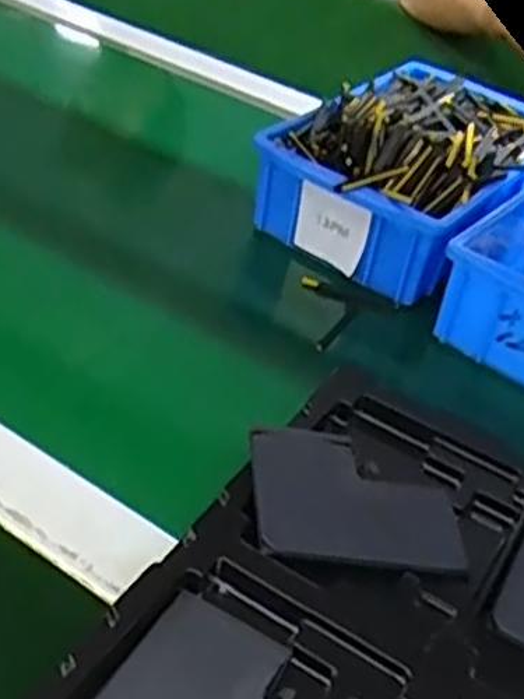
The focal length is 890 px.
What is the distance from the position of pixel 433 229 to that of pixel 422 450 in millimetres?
148

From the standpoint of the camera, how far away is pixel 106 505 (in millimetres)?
385

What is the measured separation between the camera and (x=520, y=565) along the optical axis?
0.387 meters

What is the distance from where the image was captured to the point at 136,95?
1363mm

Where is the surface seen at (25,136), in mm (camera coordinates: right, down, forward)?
(-395, -356, 1491)

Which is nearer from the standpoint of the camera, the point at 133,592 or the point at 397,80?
the point at 133,592

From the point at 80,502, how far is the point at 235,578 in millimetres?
80

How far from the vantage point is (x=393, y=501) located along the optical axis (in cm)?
39.8

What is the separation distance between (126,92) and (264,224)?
0.841m

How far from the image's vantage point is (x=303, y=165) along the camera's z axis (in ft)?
1.847

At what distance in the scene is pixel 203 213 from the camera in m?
1.623

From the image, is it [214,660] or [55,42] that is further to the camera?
[55,42]

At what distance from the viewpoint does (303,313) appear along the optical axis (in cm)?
60.2

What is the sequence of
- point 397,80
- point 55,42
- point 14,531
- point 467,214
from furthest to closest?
point 55,42
point 397,80
point 467,214
point 14,531

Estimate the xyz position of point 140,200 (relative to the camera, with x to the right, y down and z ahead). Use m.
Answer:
(-0.231, -0.281, 1.697)

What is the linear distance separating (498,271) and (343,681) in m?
0.252

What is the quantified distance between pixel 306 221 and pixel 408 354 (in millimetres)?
106

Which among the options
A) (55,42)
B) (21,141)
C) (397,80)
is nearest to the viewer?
(397,80)

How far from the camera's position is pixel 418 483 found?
1.355 ft

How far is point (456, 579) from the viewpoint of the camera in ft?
1.248

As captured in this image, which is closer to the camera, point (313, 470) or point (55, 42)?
point (313, 470)

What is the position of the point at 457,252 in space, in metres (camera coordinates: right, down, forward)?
(0.106, -0.052, 0.495)

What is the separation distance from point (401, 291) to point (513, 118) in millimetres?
190
